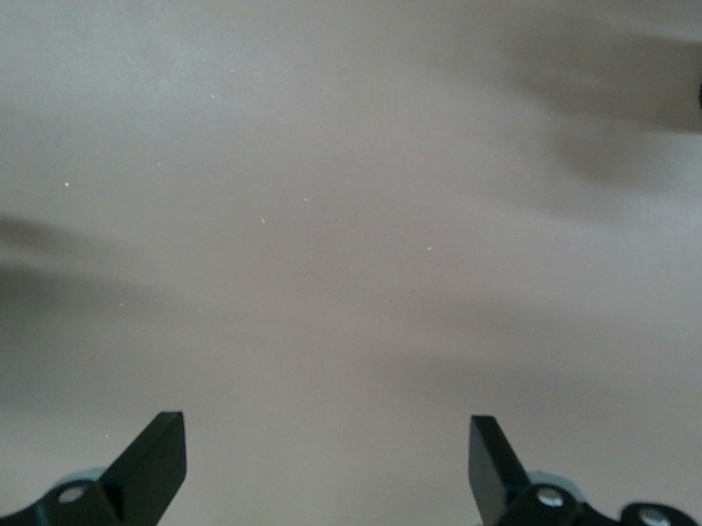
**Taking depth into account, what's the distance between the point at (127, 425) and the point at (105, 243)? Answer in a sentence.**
The distance of the point at (127, 425) from the point at (105, 243) is about 225 millimeters.

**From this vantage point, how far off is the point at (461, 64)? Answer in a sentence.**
The range from the camera to the point at (461, 64) is 517 millimeters.

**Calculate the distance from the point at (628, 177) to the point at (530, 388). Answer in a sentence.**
The segment joining the point at (628, 177) and the point at (530, 388) has a length of 275 millimeters.

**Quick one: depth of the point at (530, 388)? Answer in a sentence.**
Seen from the camera, the point at (530, 388) lies at a depth of 592 millimeters.

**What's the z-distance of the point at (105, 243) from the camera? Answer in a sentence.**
The distance from the camera to the point at (105, 243) comes out to 557 millimeters.

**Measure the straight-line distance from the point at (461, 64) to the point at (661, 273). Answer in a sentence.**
A string stretched from the point at (461, 64) to the point at (661, 273) would measure 341 millimeters.

